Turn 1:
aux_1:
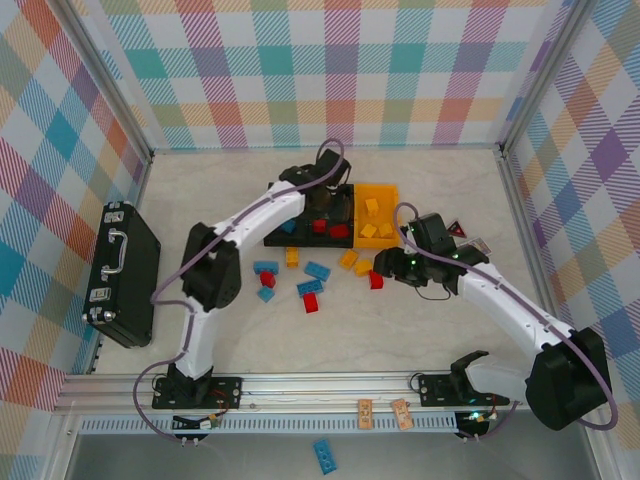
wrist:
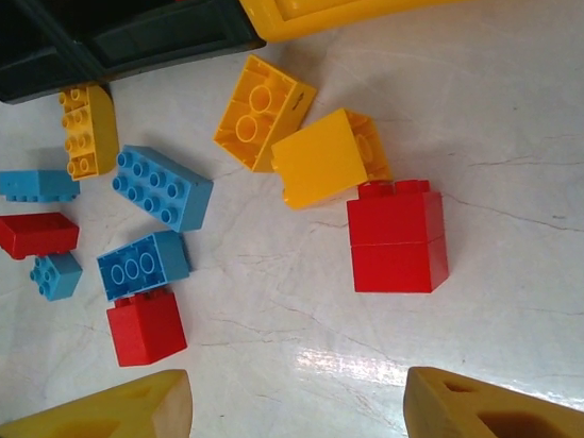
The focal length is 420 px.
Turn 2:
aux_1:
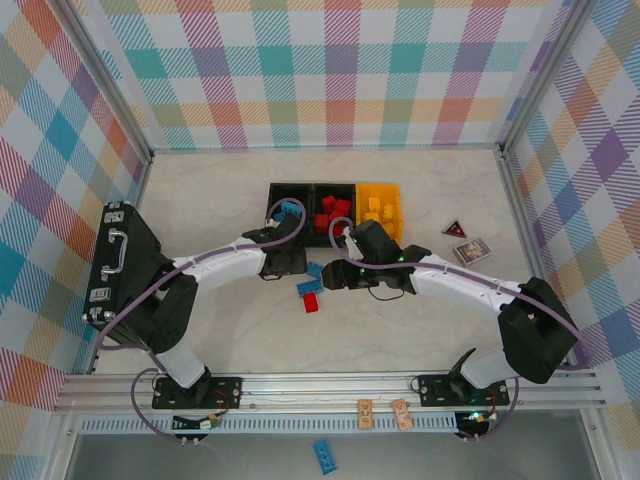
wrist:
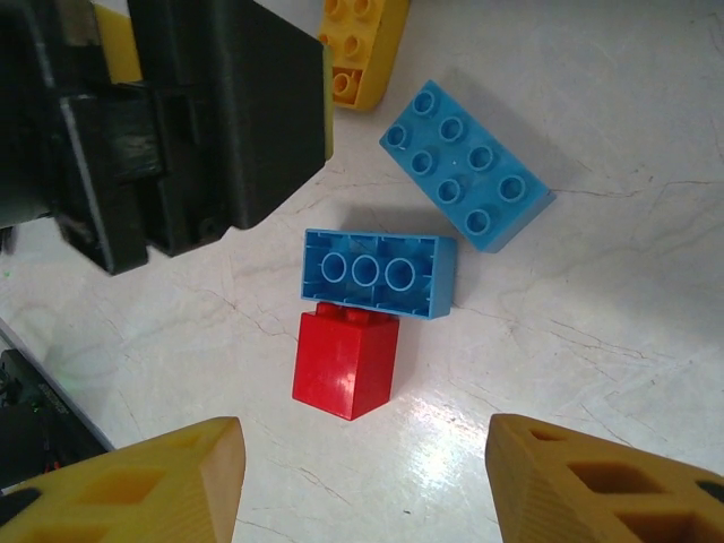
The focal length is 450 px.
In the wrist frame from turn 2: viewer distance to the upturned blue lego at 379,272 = 179 mm
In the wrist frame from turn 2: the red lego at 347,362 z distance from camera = 177 mm
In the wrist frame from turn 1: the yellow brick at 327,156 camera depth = 175 mm
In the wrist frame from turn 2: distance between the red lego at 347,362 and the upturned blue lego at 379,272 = 38 mm
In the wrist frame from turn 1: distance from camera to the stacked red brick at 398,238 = 162 mm
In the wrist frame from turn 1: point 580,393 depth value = 160 mm
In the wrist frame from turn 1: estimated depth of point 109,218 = 309 mm
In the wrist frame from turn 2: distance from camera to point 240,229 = 128 mm
